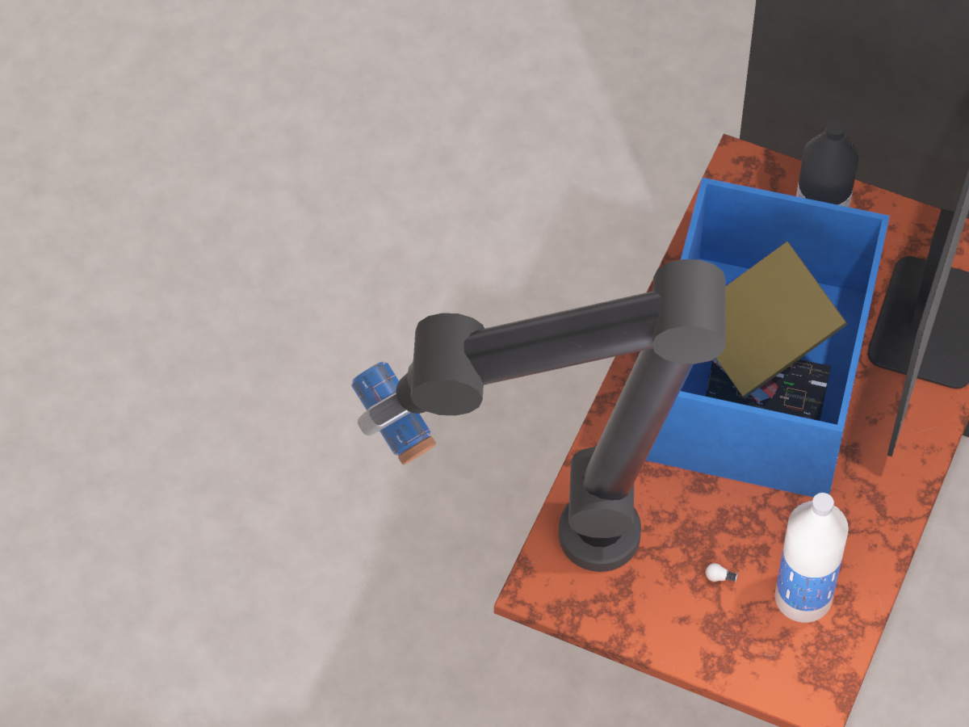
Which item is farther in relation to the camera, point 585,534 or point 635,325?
point 585,534

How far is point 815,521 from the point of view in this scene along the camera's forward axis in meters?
3.830

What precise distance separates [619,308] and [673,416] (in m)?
0.554

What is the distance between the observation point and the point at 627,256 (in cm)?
548.8

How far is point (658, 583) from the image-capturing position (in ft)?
13.431

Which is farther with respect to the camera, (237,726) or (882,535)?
(237,726)

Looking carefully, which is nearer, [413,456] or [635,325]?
[635,325]

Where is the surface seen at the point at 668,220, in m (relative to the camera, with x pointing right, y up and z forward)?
(0.382, 0.298, 5.532)

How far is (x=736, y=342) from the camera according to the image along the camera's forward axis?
411.9cm

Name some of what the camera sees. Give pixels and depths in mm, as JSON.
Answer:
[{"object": "jar", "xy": [403, 430], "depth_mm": 3801}, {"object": "box", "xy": [773, 319], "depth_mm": 4108}]

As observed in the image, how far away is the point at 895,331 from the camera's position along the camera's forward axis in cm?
430.7

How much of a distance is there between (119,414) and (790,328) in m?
1.715

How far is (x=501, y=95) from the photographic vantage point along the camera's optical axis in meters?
5.701

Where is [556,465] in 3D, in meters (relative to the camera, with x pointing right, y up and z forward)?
(0.142, -0.201, 5.241)

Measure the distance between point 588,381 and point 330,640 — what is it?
2.475 feet

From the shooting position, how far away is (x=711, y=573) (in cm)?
407.5

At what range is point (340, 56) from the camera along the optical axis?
5760 millimetres

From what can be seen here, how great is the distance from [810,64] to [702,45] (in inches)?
50.21
